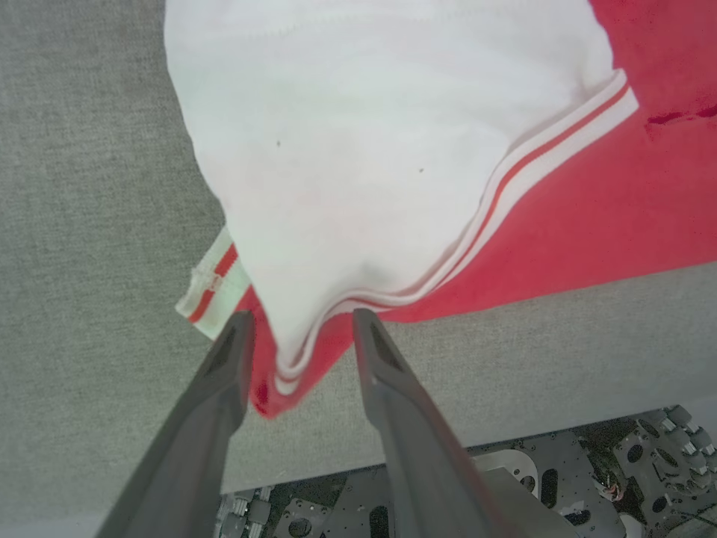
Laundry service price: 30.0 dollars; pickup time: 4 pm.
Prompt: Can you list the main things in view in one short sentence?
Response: There is white fabric with red-striped trim, red fabric, a grey surface, two gripper fingers and some perforated metal parts.

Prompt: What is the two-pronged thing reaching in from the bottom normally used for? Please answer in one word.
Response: Gripping

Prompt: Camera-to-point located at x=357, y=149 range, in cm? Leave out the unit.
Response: 13.6

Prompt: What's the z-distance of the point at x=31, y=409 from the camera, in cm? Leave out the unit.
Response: 13.4

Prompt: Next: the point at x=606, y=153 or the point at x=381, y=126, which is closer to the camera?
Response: point at x=381, y=126

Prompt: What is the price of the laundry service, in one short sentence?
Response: The laundry service costs 30.0 dollars.

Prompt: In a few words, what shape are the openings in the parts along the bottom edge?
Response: Round holes and rounded slots

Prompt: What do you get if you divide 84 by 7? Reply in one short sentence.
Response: Dividing 84 by 7 gives 12.

